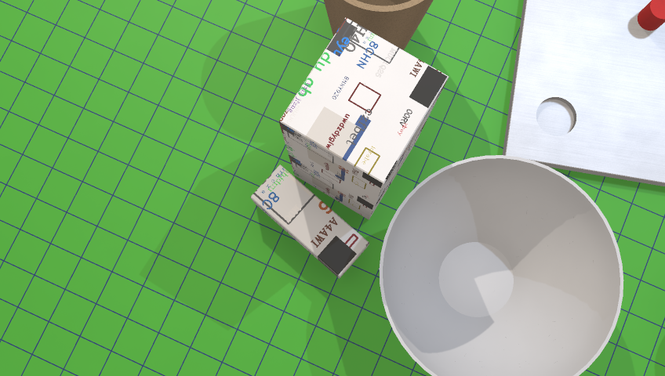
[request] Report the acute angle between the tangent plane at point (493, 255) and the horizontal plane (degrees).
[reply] 0
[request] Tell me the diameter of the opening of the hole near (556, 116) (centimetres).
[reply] 3.5
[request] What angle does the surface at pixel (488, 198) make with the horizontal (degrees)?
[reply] 56
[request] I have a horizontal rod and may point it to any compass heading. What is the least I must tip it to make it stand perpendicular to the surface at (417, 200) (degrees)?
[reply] 19
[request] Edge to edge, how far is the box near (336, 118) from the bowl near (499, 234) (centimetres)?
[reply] 1.5
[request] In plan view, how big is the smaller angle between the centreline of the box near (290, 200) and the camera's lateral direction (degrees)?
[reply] 42
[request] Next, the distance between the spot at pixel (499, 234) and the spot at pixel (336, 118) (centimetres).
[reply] 22.2
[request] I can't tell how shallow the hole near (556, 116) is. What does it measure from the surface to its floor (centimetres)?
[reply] 0.7
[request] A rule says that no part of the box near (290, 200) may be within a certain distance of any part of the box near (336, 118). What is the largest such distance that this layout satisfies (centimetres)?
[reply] 0.5
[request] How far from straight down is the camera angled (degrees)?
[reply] 10
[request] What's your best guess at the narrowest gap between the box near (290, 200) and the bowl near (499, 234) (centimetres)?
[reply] 2.7
